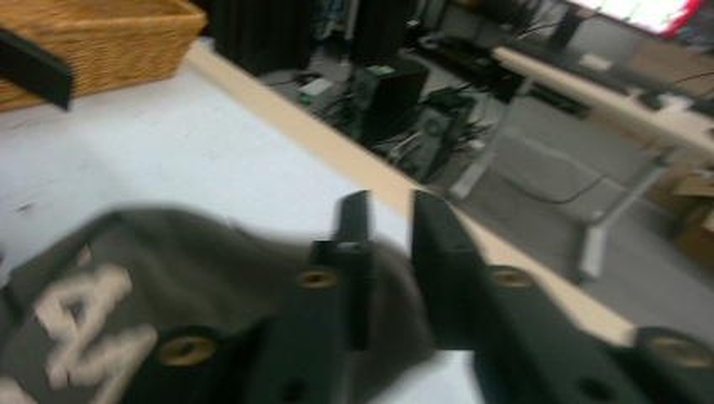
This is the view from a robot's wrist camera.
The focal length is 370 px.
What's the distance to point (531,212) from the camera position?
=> 1.66 meters or so.
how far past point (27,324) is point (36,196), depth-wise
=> Roughly 0.07 meters.
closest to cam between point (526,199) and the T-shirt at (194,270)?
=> The closer one is the T-shirt at (194,270).
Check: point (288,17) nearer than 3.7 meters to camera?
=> yes
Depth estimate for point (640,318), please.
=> Close to 1.32 meters.
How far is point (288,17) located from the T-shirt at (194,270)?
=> Around 1.90 meters.
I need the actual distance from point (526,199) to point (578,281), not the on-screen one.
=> My estimate is 0.47 meters.
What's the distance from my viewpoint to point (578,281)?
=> Somewhere near 1.39 meters.
